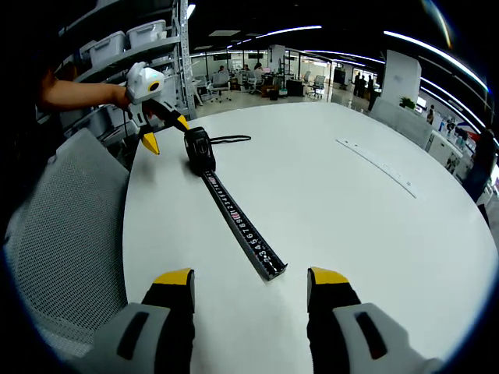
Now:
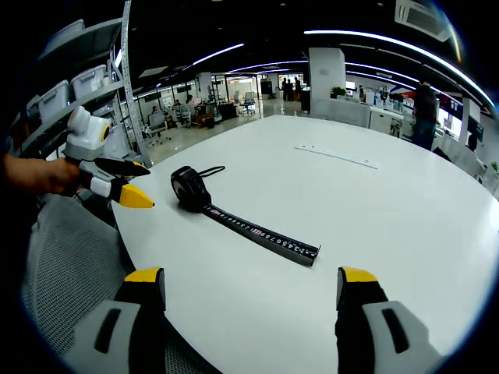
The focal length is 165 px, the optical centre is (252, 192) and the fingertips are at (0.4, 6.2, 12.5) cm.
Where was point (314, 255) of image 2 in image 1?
[276, 271]
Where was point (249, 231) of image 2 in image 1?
[229, 211]
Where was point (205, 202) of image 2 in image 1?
[209, 167]
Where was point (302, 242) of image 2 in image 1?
[272, 250]
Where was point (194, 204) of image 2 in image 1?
[197, 166]
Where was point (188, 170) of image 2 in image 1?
[198, 131]
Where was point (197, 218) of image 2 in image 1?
[194, 180]
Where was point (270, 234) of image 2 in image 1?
[247, 224]
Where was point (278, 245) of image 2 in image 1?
[246, 240]
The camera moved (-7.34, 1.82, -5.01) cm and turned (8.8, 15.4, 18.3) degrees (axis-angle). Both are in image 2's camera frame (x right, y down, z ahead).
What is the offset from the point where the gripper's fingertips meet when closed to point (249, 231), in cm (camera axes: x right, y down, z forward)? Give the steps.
In image 1: (229, 211)
Lens distortion: small
Corrected for the turn = (229, 211) rotated by (-8.8, -15.4, -18.3) degrees = (192, 254)
Parallax in x = 192 - 249 = -57 px
Pixels from centre = 192 - 252 = -60 px
Depth = (focal length * move right - pixels from centre * move ahead) / parallax = (165 * (-7.34) - (-60) * (-5.01)) / (-57) = (-1211.1 - 300.6) / (-57) = -1511.7 / (-57) = 26.5 cm
Right of the camera = (x - centre x) * depth / focal length = (249 - 252) * 26.5 / 165 = -0.5 cm
Down from the camera = (y - centre y) * depth / focal length = (231 - 192) * 26.5 / 165 = 6.3 cm
Offset = (right, down, depth) - fingertips = (-0.5, 6.3, 26.5) - (0.4, 6.2, 12.5) = (-0.9, 0.1, 14.0) cm
Is that point where the fingertips would close? no
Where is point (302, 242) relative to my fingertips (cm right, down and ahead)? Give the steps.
In image 1: (272, 250)
Lens distortion: small
Corrected for the turn = (272, 250) rotated by (-8.8, -15.4, -18.3) degrees = (250, 276)
Parallax in x = 250 - 302 = -52 px
Pixels from centre = 250 - 252 = -2 px
Depth = (focal length * move right - pixels from centre * move ahead) / parallax = (165 * (-7.34) - (-2) * (-5.01)) / (-52) = (-1211.1 - 10.02) / (-52) = -1221.12 / (-52) = 23.5 cm
Right of the camera: about 7.7 cm
Down from the camera: about 7.6 cm
Offset = (right, down, depth) - fingertips = (7.7, 7.6, 23.5) - (0.4, 6.2, 12.5) = (7.3, 1.4, 11.0) cm
Is that point where the fingertips would close? no
